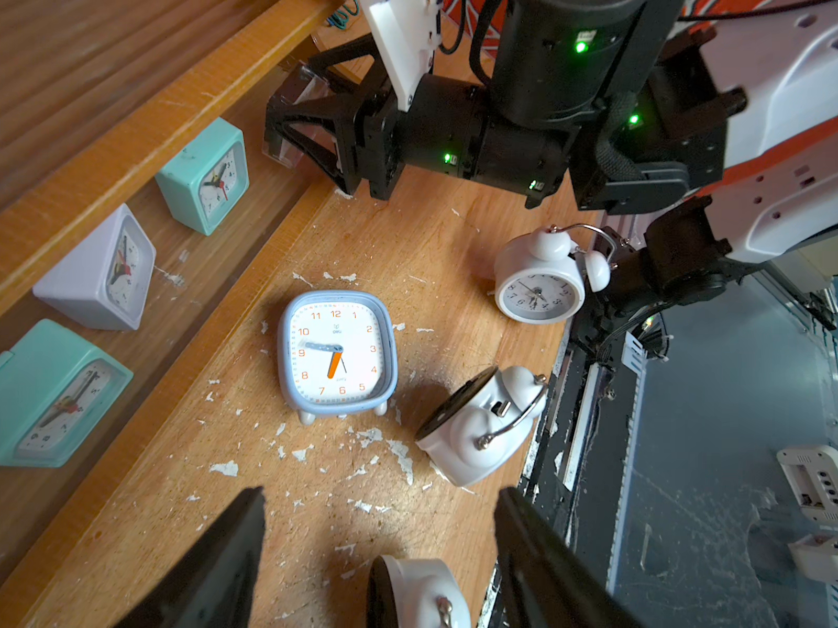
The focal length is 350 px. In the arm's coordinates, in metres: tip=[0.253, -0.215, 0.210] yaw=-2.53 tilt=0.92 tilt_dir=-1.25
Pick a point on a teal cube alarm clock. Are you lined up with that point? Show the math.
Teal cube alarm clock: at (40, 397)
Going straight down, the gripper lands at: (284, 476)
Error right in the image ≈ -0.126 m
Error up in the image ≈ 0.036 m
Image right, in the arm's axes = (cos(yaw), sin(yaw)) = (cos(-2.53), sin(-2.53)) = (-0.819, -0.574)
Image up, in the arm's axes = (-sin(yaw), cos(yaw)) = (0.574, -0.819)
Move = error right · image right + error up · image up = -0.126 · (-0.819, -0.574) + 0.036 · (0.574, -0.819) = (0.124, 0.043) m
Goal = tip + move = (0.253, -0.215) + (0.124, 0.043) = (0.377, -0.172) m
Length of the move = √(0.124² + 0.043²) = 0.131 m
Lined up (within 0.02 m)? 0.131 ≥ 0.02, so no
